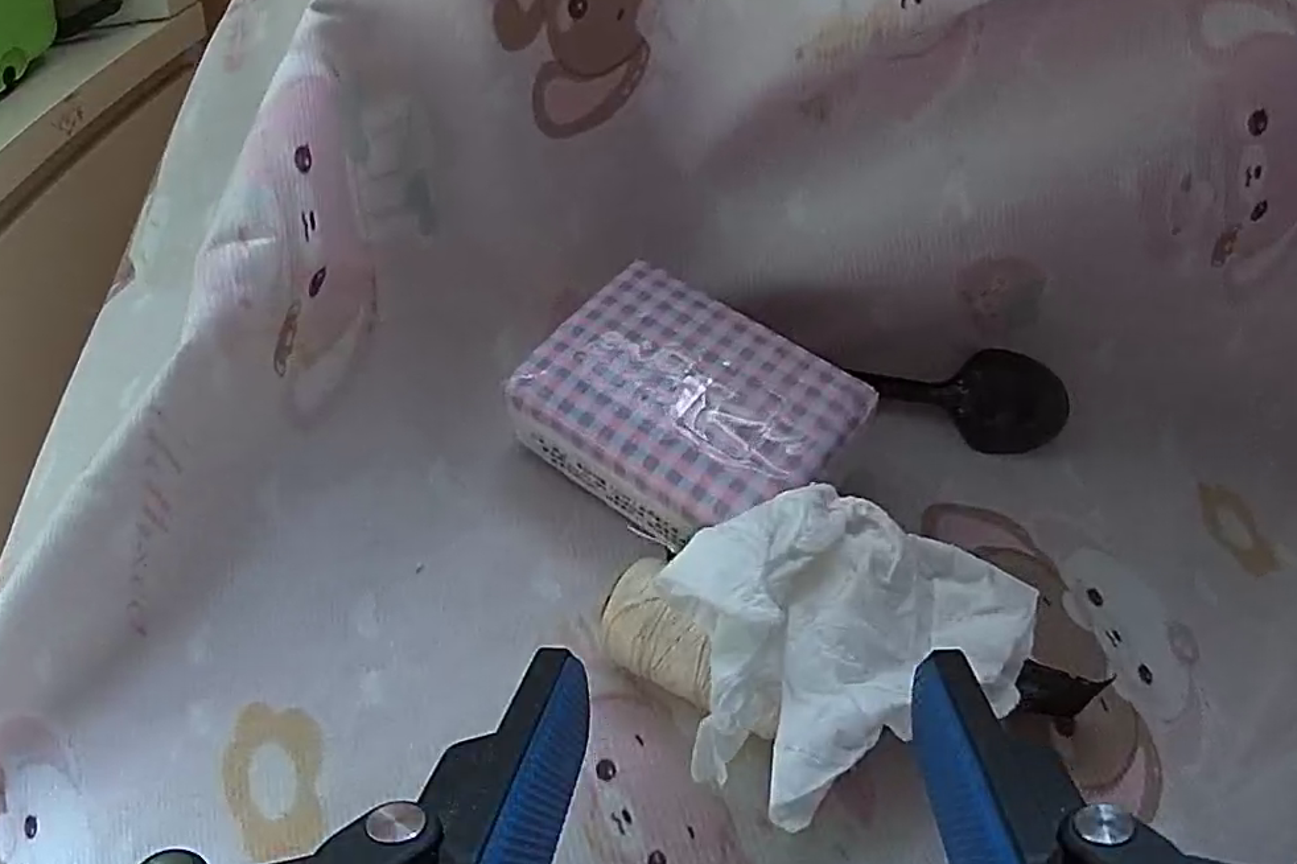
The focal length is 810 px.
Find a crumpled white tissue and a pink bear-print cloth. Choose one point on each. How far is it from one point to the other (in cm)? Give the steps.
Crumpled white tissue: pixel (835, 621), depth ≈ 14.1 cm
Pink bear-print cloth: pixel (1218, 369), depth ≈ 22.0 cm
Gap in the image plane ≈ 14.2 cm
Depth gap = 22.0 - 14.1 = 7.9 cm
Distance = √(gap in the image plane² + depth gap²) = √(14.2² + 7.9²) = 16.2 cm
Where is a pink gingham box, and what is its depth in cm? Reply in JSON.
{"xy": [690, 402], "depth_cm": 17.8}
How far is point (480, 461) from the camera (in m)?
0.195
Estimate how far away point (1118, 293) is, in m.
0.203
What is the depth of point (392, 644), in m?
0.162
